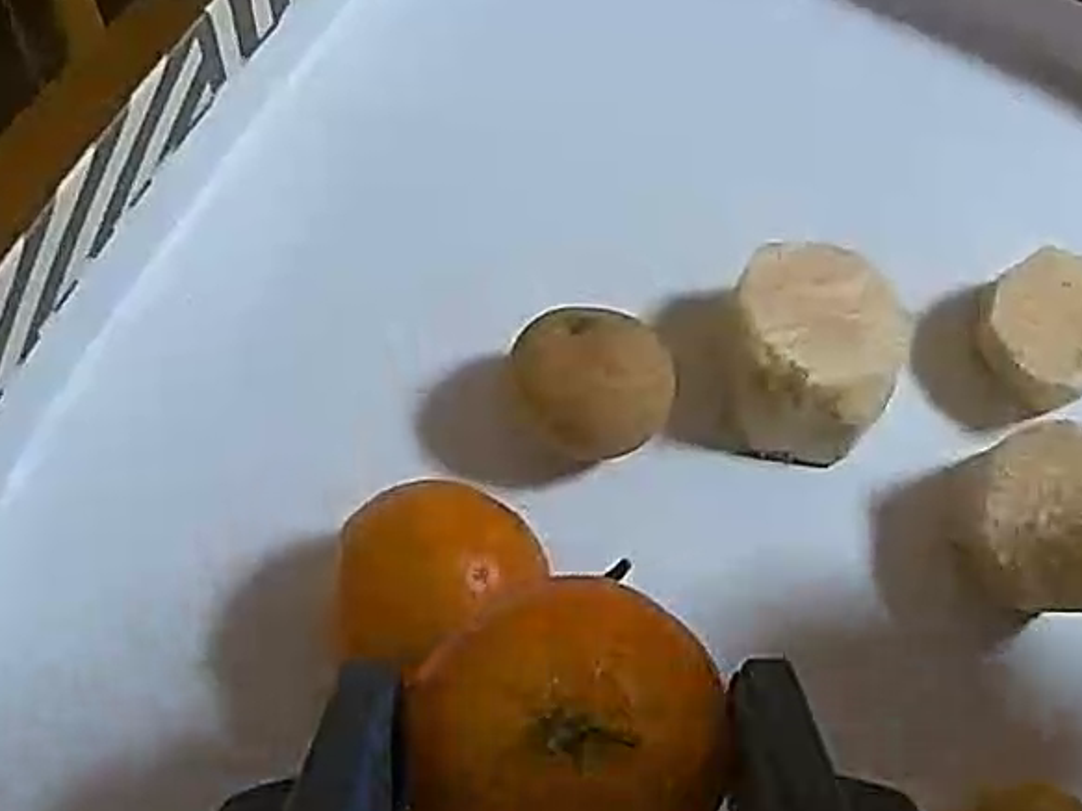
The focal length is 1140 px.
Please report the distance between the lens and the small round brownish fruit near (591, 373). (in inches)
approximately 7 inches
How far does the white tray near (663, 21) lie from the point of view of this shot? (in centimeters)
approximately 23 centimeters
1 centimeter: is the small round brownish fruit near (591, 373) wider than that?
yep
